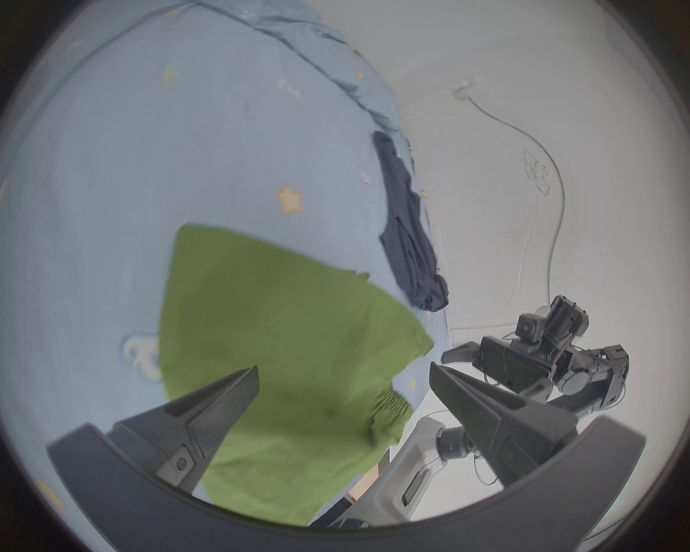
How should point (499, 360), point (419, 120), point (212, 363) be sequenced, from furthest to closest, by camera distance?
point (419, 120) > point (499, 360) > point (212, 363)

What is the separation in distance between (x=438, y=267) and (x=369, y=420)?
74.7 centimetres

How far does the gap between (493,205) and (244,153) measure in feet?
2.926

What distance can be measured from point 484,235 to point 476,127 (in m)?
0.571

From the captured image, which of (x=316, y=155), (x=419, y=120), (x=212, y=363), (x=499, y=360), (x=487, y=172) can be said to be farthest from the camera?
(x=419, y=120)

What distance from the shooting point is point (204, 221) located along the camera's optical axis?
0.429 feet

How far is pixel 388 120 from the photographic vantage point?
55.0 centimetres

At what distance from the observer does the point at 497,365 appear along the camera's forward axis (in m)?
0.185

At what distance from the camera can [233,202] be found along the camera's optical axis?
0.153 meters

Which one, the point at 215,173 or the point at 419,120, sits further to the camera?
the point at 419,120

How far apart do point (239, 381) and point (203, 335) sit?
6.2cm

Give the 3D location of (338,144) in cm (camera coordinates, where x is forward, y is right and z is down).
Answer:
(31.9, -1.2, -25.9)

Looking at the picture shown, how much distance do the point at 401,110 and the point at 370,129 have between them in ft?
2.582

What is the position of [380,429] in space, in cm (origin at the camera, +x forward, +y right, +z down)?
(18.9, 4.4, 19.1)

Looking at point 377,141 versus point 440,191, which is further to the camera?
point 440,191

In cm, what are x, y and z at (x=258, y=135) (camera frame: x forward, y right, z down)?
(18.1, -10.5, -17.2)

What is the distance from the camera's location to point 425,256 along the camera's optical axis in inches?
19.56

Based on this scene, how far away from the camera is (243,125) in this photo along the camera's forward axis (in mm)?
165

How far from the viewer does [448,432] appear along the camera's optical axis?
33.2cm

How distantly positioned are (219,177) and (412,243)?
1.397 ft

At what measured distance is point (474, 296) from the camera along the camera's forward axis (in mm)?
684

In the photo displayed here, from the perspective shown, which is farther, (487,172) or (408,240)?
(487,172)

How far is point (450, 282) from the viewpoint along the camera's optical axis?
0.754 m
